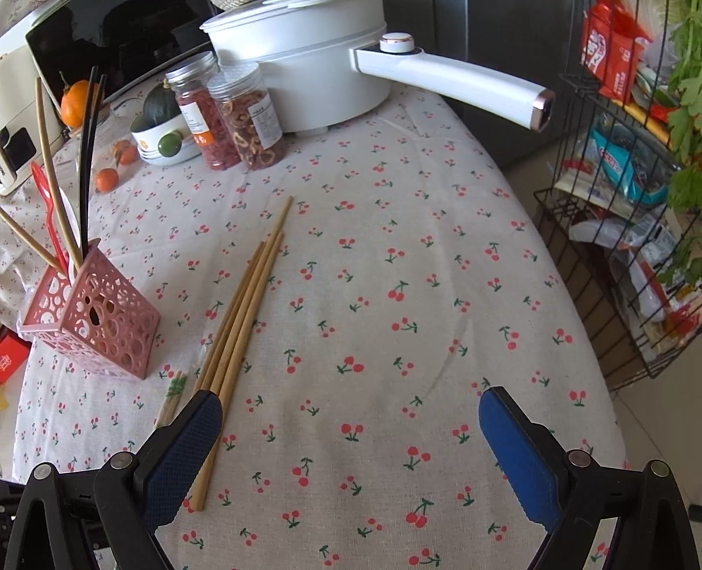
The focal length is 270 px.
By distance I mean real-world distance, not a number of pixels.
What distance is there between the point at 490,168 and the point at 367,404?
26.6 centimetres

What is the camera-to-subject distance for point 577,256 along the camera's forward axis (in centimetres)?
35.7

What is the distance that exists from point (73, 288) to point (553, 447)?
0.265 m

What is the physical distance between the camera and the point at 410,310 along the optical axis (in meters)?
0.231

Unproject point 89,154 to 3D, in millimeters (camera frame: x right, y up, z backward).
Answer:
(-175, 94, -147)

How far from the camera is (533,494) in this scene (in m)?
0.065

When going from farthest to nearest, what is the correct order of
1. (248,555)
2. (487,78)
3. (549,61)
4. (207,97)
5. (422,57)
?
(549,61) → (207,97) → (422,57) → (487,78) → (248,555)

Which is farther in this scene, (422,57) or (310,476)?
(422,57)

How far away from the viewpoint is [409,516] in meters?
0.154

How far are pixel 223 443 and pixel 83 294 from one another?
5.69 inches

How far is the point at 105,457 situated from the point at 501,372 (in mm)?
320

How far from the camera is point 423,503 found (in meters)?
0.157

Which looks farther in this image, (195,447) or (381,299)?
(381,299)

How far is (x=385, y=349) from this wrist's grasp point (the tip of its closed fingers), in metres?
0.092

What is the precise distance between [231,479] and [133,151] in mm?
538

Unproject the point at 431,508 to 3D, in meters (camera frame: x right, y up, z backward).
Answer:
(0.045, -0.123, -0.154)

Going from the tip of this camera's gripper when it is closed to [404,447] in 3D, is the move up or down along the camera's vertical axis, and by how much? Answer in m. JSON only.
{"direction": "down", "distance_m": 0.056}

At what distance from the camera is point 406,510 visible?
15.7 centimetres

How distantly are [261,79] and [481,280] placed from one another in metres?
0.292

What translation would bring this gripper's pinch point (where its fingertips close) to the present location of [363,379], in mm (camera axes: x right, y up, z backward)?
(6, -19, -80)

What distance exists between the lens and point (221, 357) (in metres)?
0.226

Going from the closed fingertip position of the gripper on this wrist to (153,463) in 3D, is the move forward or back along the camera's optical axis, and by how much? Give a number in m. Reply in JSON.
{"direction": "back", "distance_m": 0.064}

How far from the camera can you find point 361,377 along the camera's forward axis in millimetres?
209

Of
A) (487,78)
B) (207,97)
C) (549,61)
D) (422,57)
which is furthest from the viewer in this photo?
(549,61)

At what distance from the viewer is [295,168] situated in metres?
0.344

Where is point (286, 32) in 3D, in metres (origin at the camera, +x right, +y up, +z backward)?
(-0.067, 0.267, -0.246)
